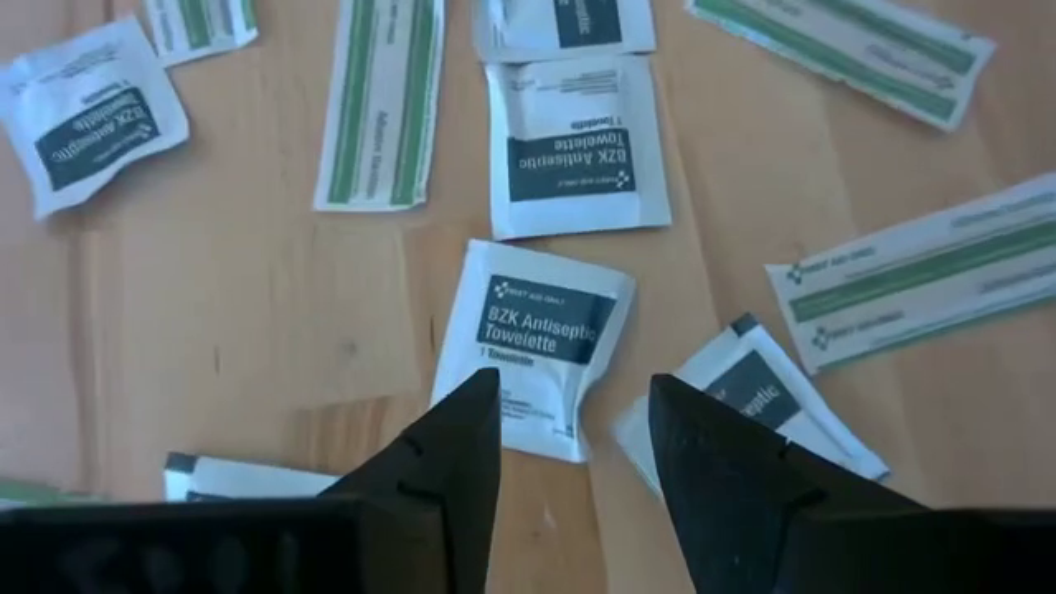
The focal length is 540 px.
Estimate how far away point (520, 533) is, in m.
0.145
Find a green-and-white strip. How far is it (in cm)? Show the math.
Location: (375, 159)
Endpoints: (330, 98), (434, 112)
Span in the image = √((434 − 330)² + (112 − 98)²) = 105 px
True span ≈ 3.4 cm
Depth = focal length × true span ÷ span in the image = 540 × 3.4 ÷ 105 = 17.5 cm
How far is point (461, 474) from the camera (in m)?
0.068
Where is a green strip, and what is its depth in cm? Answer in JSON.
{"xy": [1028, 240], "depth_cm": 15.4}
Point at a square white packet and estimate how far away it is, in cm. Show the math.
Location: (578, 150)
Endpoints: (491, 152), (659, 139)
Span in the image = √((659 − 491)² + (152 − 139)²) = 169 px
True span ≈ 5.1 cm
Depth = focal length × true span ÷ span in the image = 540 × 5.1 ÷ 169 = 16.3 cm
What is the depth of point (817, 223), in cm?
15.6
